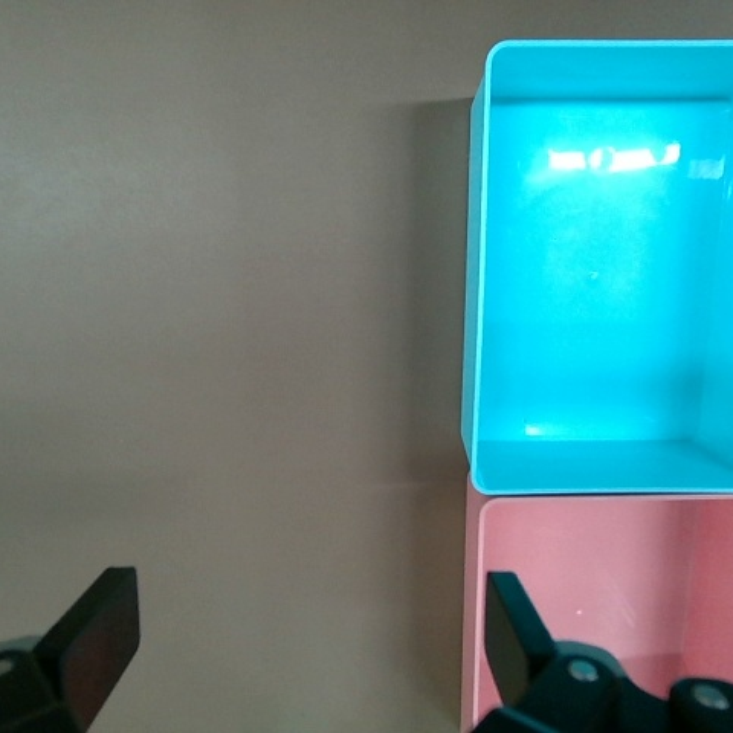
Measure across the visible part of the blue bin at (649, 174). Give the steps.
Physical size ~ 31.9 cm
Edge pixels: (643, 491), (657, 42)
Size in the image = sqrt((657 - 643)**2 + (491 - 42)**2) = 449 px
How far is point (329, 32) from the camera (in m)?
0.48
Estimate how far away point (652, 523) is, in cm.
55.6
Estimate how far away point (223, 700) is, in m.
0.59
